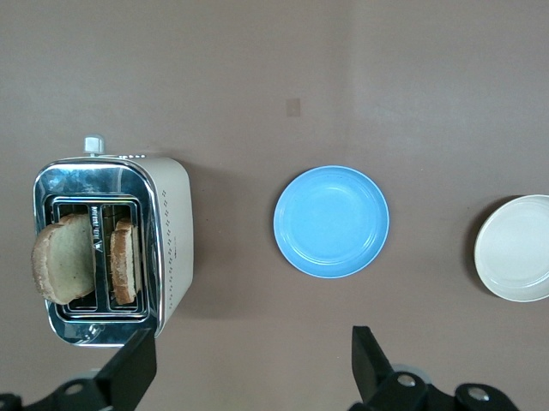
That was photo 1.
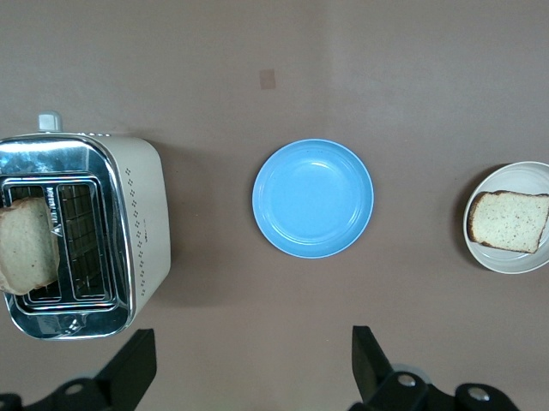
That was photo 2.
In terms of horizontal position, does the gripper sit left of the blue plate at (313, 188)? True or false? True
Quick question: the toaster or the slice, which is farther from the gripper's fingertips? The slice
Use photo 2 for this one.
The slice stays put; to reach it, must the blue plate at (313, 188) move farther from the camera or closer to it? Closer
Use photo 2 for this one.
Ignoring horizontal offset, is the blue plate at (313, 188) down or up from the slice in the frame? Up
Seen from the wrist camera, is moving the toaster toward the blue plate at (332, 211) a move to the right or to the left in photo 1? Right
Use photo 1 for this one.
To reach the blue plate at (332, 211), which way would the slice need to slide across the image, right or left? Right
